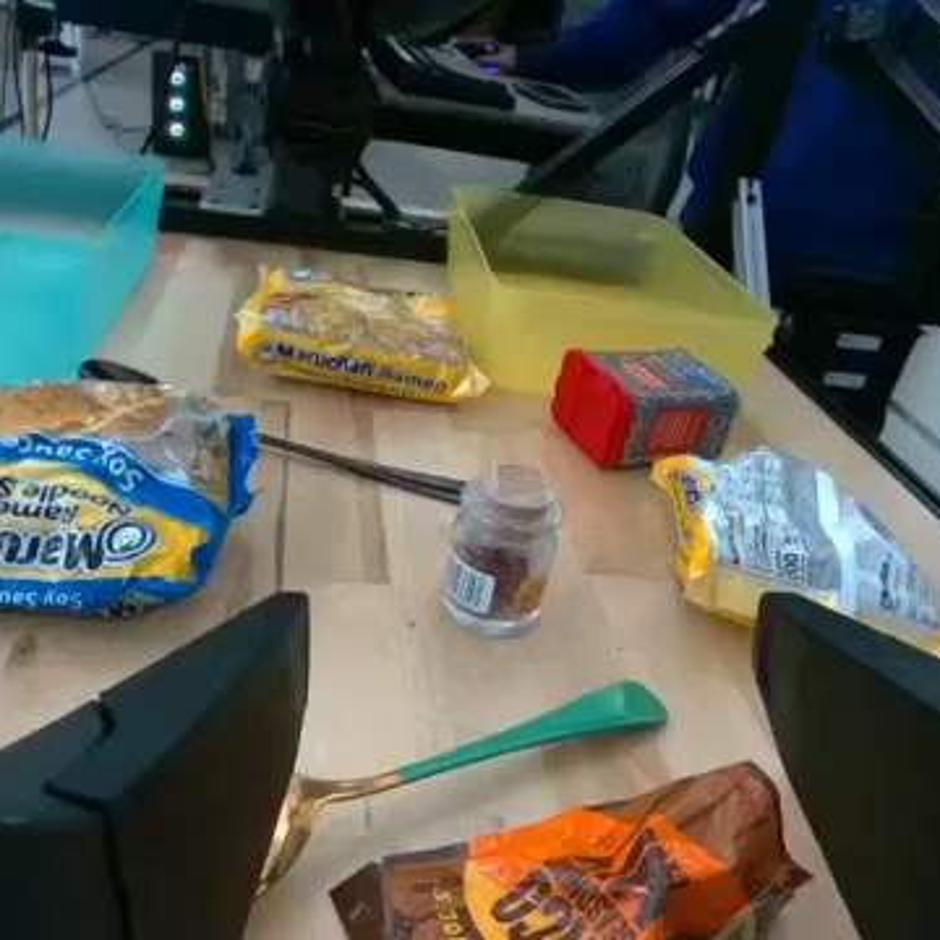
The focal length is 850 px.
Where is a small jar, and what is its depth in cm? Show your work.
Pixel: (505, 531)
Edges: (482, 630), (522, 465)
Size in the image = sqrt((522 - 482)^2 + (630 - 465)^2) = 170 px
True size: about 6.5 cm
Depth = focal length * true size / size in the image = 850 * 6.5 / 170 = 32.5 cm
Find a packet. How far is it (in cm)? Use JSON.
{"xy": [66, 500], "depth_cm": 30.0}
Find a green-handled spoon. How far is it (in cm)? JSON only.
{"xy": [622, 706], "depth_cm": 29.4}
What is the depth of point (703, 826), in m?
0.23
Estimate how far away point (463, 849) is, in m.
0.24
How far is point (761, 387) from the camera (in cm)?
59.8
